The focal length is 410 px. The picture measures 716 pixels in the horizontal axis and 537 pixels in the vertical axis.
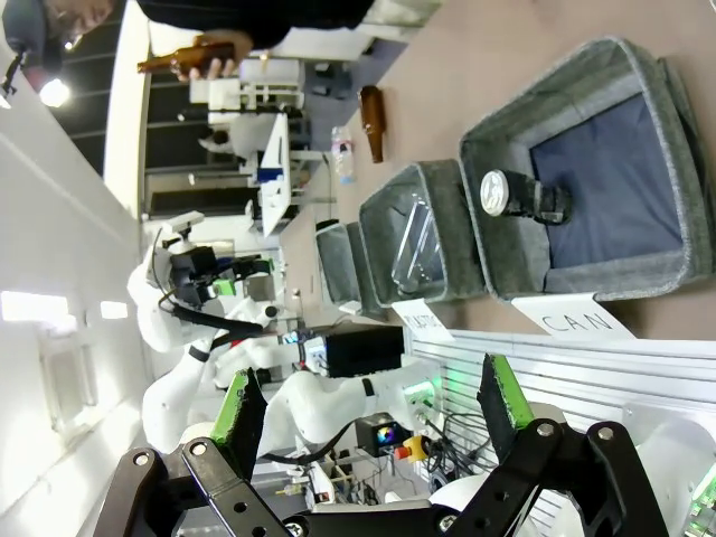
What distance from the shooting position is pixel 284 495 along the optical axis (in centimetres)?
289.2

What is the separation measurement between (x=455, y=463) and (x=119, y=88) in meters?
5.612

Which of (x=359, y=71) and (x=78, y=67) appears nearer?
(x=359, y=71)

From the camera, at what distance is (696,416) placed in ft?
1.176

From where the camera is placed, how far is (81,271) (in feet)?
10.460

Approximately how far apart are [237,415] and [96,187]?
477.6 cm

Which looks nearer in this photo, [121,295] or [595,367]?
[595,367]

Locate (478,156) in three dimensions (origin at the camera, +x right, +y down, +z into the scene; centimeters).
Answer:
(15.8, -15.8, 50.6)

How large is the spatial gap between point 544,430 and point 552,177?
454 mm

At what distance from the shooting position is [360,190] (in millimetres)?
1132

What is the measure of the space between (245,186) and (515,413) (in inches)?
235.12

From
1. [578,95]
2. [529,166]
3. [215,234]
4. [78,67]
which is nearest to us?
[578,95]

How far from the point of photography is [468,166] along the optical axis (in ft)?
1.644

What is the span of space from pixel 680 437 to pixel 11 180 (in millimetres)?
3249

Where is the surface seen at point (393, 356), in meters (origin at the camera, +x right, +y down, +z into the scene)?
(0.187, 0.423, 2.137)

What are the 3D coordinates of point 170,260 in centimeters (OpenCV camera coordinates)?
(-30.1, -2.6, 61.0)

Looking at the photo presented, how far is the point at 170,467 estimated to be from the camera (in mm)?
96

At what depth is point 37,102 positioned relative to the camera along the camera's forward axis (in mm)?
2256

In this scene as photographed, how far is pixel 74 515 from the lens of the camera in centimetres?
190.5

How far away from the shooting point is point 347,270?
1210 millimetres

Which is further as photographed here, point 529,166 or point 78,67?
point 78,67

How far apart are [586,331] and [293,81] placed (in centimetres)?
418.6

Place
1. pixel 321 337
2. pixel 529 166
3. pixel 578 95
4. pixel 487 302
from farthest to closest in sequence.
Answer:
pixel 321 337
pixel 487 302
pixel 529 166
pixel 578 95
